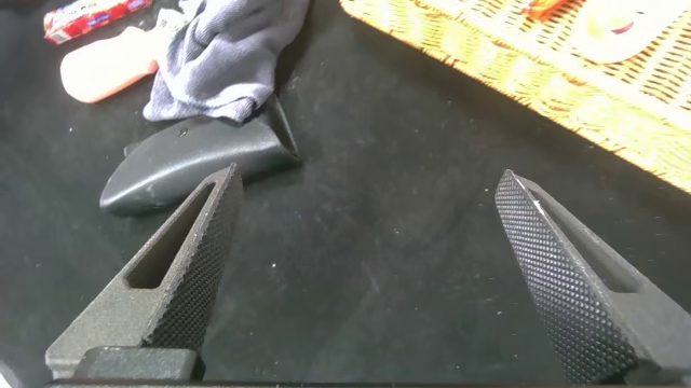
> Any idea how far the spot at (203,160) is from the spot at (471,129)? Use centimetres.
Around 22.0 cm.
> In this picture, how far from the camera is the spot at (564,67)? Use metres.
Around 0.212 m.
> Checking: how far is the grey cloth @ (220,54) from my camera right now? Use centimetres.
Around 28.5 cm.
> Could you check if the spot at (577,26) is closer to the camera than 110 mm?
No.
